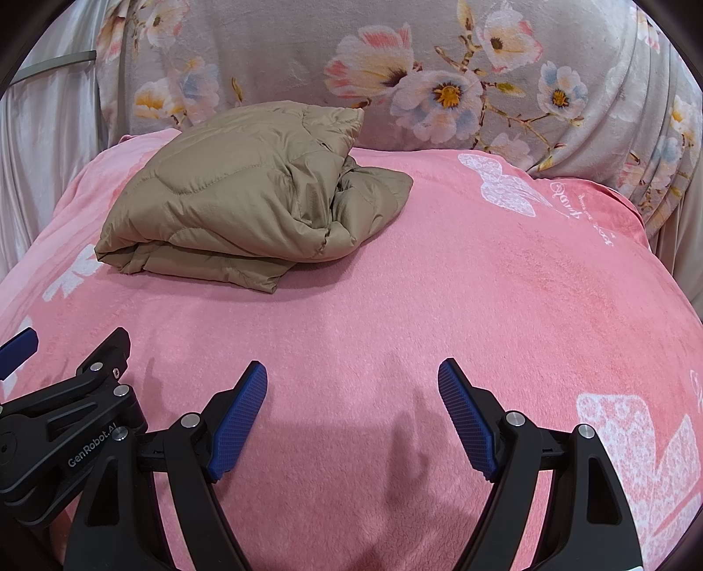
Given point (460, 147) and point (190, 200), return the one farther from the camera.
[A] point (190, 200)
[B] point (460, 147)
B
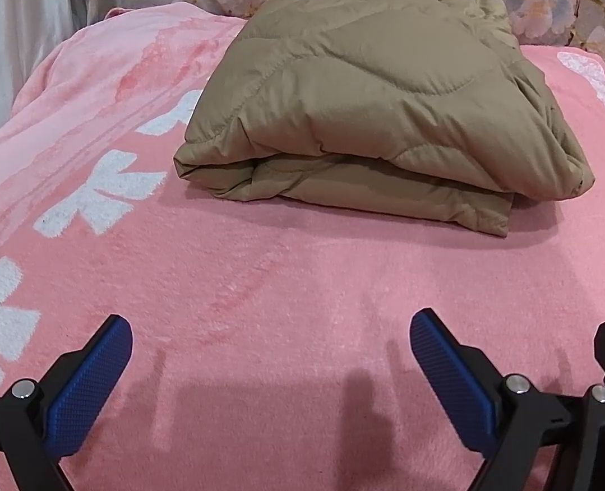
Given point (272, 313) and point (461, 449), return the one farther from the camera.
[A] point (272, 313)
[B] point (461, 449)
A
